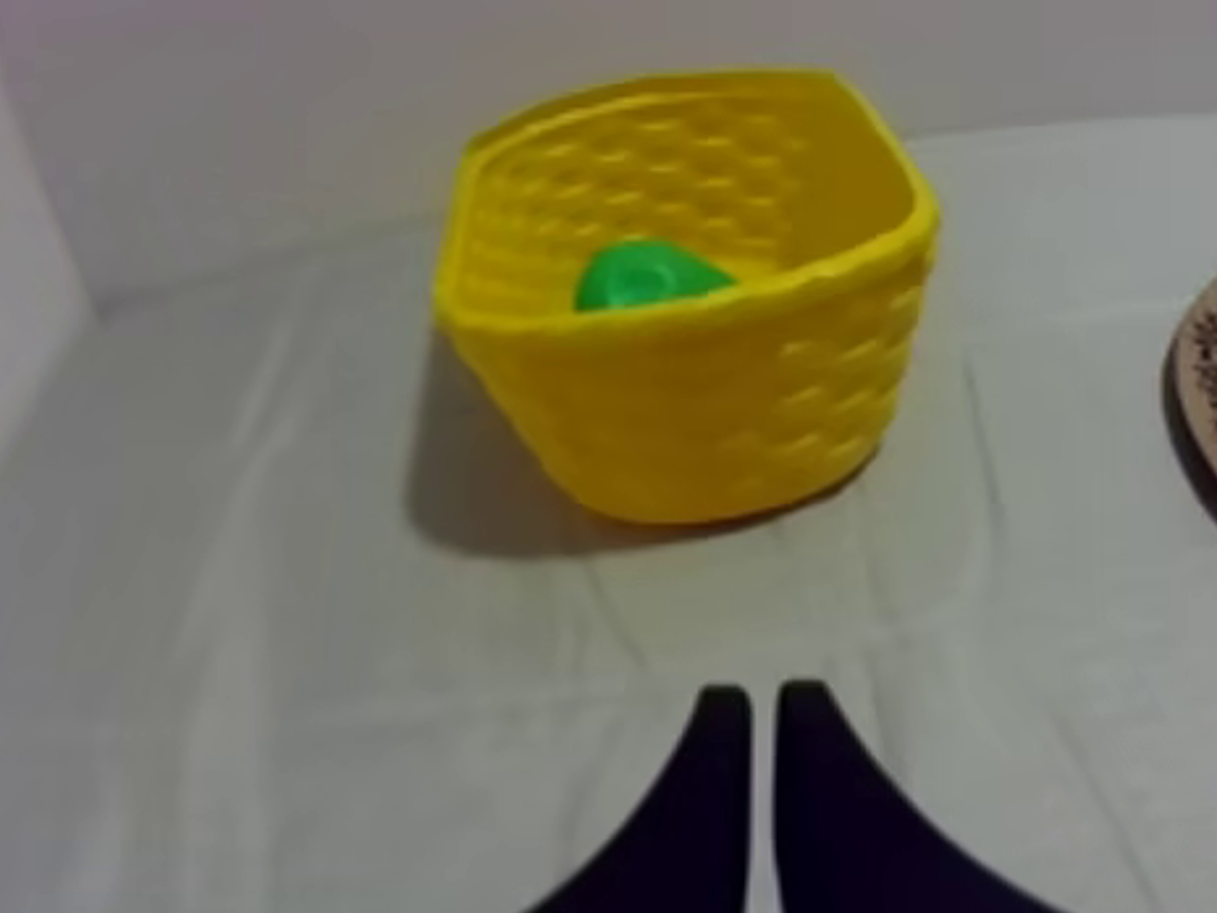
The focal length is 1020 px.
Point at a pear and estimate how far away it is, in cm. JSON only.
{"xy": [649, 276], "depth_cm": 45.3}
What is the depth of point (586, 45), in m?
0.604
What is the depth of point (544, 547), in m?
0.417
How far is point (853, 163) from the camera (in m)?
0.454
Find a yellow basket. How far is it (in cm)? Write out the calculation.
Position in the image: (709, 394)
Edges: (434, 296), (924, 296)
Apparent span = 924 - 434 = 490 px
Actual span ≈ 18.2 cm
Distance = focal length * actual span / apparent span = 1020 * 18.2 / 490 = 37.9 cm
